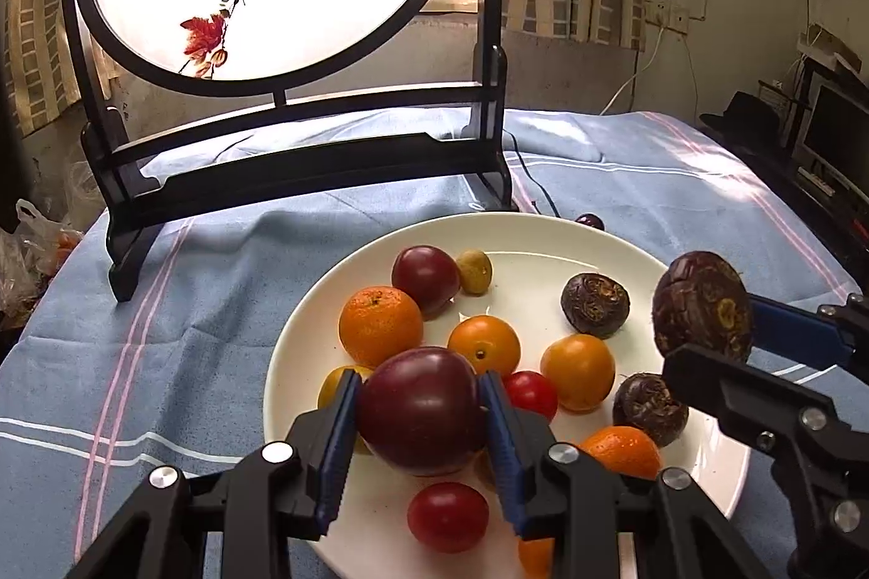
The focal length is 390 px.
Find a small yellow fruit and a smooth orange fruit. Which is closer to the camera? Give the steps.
Small yellow fruit: at (474, 265), depth ~ 23.7 cm
Smooth orange fruit: at (492, 347), depth ~ 17.5 cm
Compare the depths: 17.5 < 23.7
Closer: smooth orange fruit
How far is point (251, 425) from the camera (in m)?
0.19
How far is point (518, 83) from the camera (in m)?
0.92
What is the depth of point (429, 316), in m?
0.24
